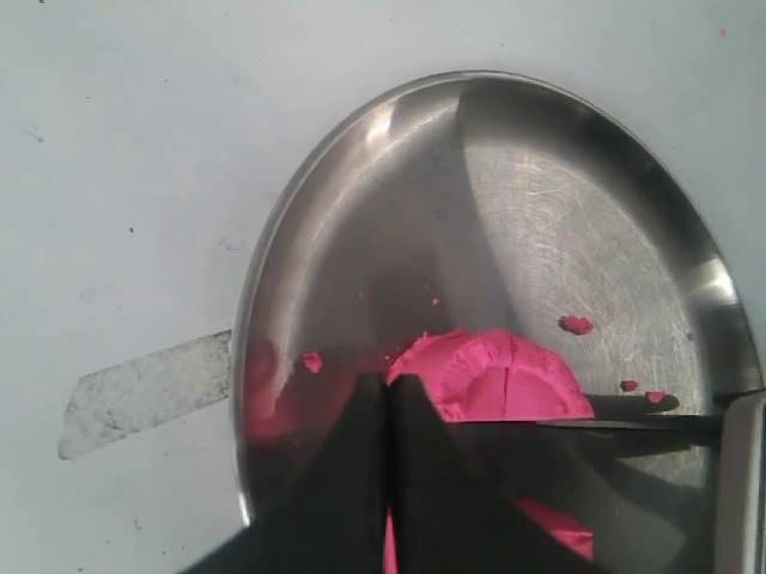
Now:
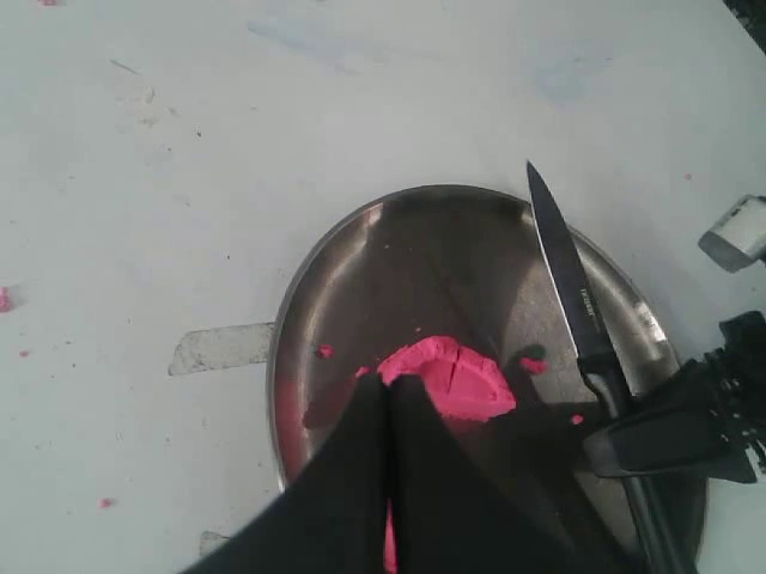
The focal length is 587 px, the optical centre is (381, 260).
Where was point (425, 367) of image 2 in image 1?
[474, 387]
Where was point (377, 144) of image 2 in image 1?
[346, 1]
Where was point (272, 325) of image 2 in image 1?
[225, 335]
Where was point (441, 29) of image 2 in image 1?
out of view
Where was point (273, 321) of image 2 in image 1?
[229, 324]
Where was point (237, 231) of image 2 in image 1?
[141, 179]
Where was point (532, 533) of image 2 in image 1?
on the gripper
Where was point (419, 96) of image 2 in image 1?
out of view
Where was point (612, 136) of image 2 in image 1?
out of view
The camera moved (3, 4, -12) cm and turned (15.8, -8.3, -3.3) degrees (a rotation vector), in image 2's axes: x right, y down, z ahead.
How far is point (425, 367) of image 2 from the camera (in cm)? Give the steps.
Match in image 1: (474, 387)
Lens distortion: small
With the camera's turn undone = (474, 387) rotated by (-15.8, 8.3, 3.3) degrees = (566, 590)
Parallax in y = 590 - 367 = 223 px
Pixels from centre = 590 - 260 = 330 px
Depth = (focal length * move down - pixels from centre * move ahead) / parallax = (587 * 4 - 330 * (-12)) / 223 = (2348 - (-3960)) / 223 = 6308 / 223 = 28.3 cm
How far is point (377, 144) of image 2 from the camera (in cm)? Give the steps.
Match in image 1: (346, 1)
Lens distortion: small
With the camera's turn undone = (346, 1) rotated by (-15.8, 8.3, 3.3) degrees = (441, 178)
Parallax in x = 441 - 377 = 64 px
Pixels from centre = 441 - 381 = 60 px
Depth = (focal length * move right - pixels from centre * move ahead) / parallax = (587 * 3 - 60 * (-12)) / 64 = (1761 - (-720)) / 64 = 2481 / 64 = 38.8 cm
